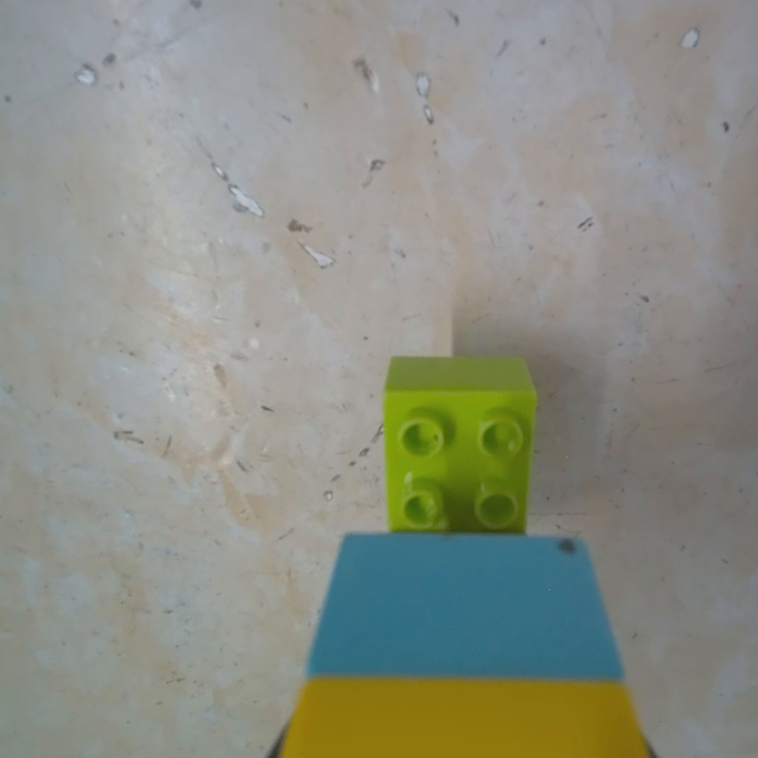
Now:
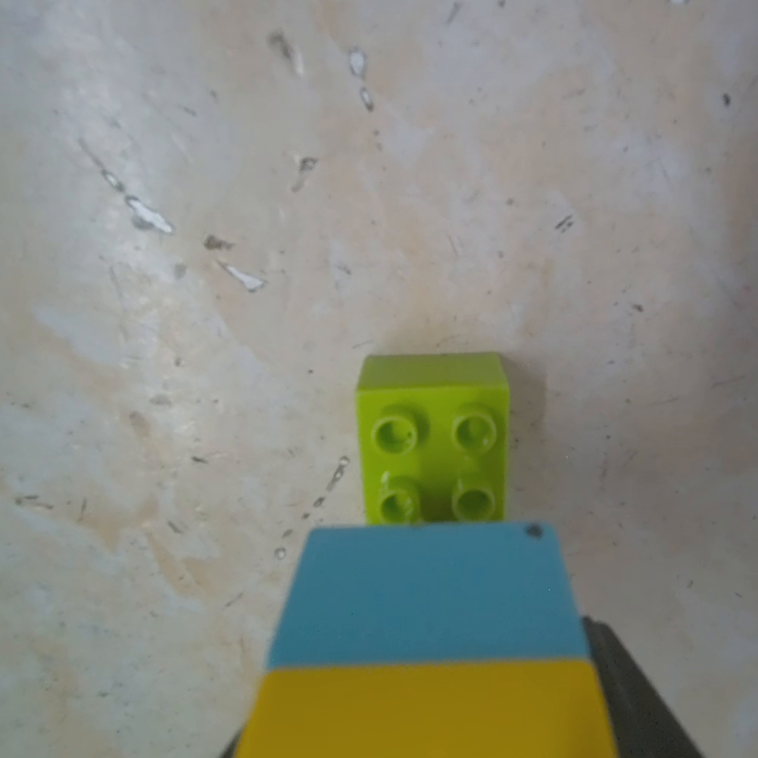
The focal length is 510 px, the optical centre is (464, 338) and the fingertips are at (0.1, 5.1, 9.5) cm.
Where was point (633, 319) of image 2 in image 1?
[640, 308]
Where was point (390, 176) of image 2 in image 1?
[443, 177]
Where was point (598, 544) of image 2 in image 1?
[602, 505]
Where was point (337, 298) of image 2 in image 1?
[392, 277]
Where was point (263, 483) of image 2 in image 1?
[319, 432]
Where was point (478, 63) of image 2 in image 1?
[521, 89]
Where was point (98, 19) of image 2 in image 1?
[220, 43]
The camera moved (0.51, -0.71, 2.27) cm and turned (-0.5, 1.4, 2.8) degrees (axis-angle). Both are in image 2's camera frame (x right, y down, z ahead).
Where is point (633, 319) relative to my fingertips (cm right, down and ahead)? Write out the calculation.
Match in image 1: (640, 308)
Lens distortion: small
Corrected for the turn = (640, 308) rotated by (0.5, -1.4, -2.8) degrees = (625, 296)
Shift in y = 296 − 319 = -23 px
Pixels from centre = 296 − 338 = -42 px
Depth = (focal length × move down − pixels from centre × move ahead) / shift = (510 × (-0.71) − (-42) × 2.27) / (-23) = (-362.1 − (-95.34)) / (-23) = -266.76 / (-23) = 11.6 cm
Right of the camera = (x − centre x) × depth / focal length = (633 − 464) × 11.6 / 510 = 3.8 cm
Down from the camera = (y − centre y) × depth / focal length = (319 − 338) × 11.6 / 510 = -0.4 cm
Offset = (right, down, depth) − fingertips = (3.8, -0.4, 11.6) − (0.1, 5.1, 9.5) = (3.7, -5.5, 2.1) cm
If I closed now, would that point be between the fingertips? no
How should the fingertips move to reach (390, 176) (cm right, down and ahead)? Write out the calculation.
Match in image 1: (443, 177)
Lens distortion: small
Corrected for the turn = (443, 177) rotated by (0.5, -1.4, -2.8) degrees = (422, 173)
Shift in x = 422 − 390 = 32 px
Pixels from centre = 422 − 464 = -42 px
Depth = (focal length × move right − pixels from centre × move ahead) / shift = (510 × 0.51 − (-42) × 2.27) / 32 = (260.1 − (-95.34)) / 32 = 355.44 / 32 = 11.1 cm
Right of the camera ≈ -1.6 cm
Down from the camera ≈ -3.3 cm
Offset = (right, down, depth) − fingertips = (-1.6, -3.3, 11.1) − (0.1, 5.1, 9.5) = (-1.7, -8.4, 1.6) cm
If I closed now, would that point be between the fingertips? no
